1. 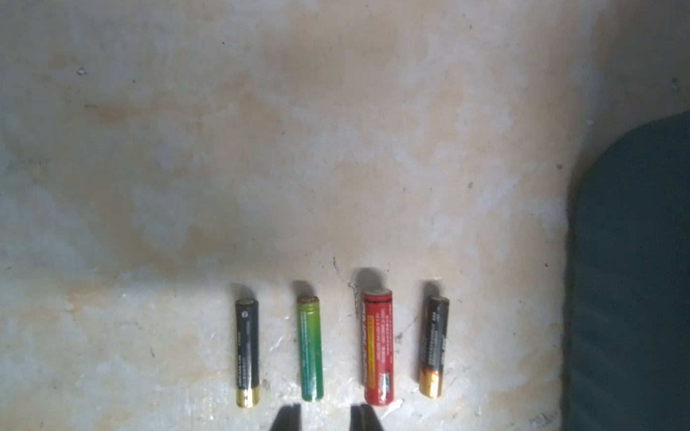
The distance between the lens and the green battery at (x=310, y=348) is 0.139 m.
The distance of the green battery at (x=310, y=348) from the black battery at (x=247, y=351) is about 0.027 m.
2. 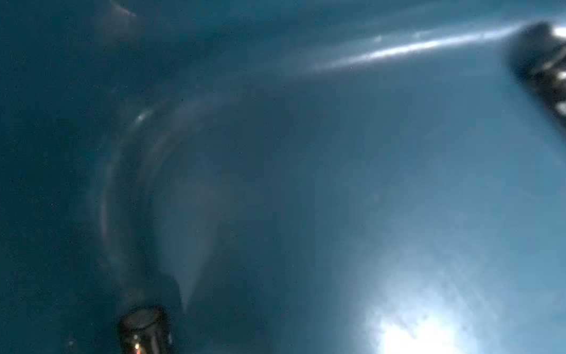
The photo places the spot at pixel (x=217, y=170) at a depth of 0.089 m.
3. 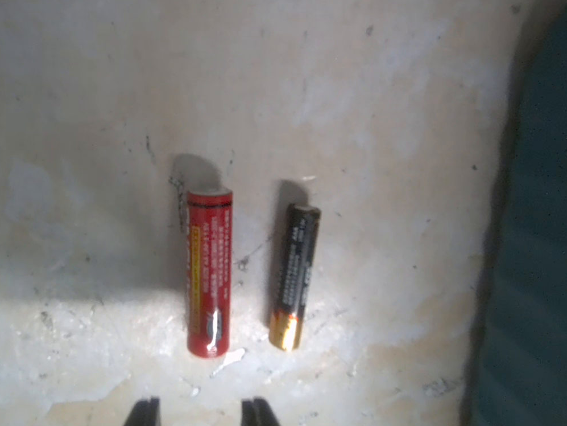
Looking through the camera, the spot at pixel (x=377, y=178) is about 0.127 m away.
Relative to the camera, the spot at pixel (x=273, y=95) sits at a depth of 0.112 m.
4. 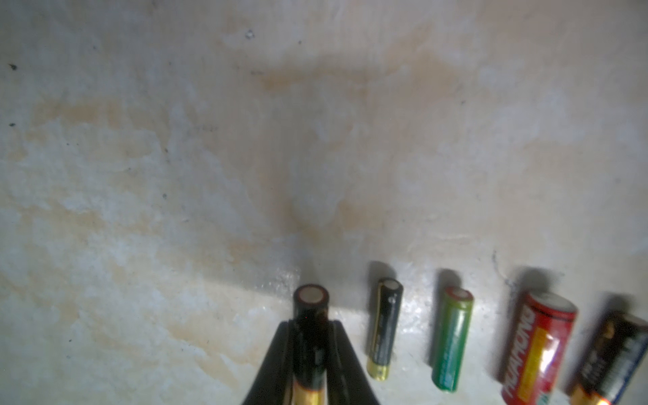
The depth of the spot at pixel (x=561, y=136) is 0.077 m.
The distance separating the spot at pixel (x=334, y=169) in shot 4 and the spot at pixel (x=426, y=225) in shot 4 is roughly 0.042 m.
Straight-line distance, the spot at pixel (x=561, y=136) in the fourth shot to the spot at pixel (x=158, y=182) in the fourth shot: 0.162 m.
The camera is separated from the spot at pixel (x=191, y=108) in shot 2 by 0.087 m.
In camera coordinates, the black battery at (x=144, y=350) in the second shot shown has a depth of 0.084 m.
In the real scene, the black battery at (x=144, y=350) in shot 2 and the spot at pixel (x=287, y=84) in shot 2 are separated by 0.071 m, point to point.
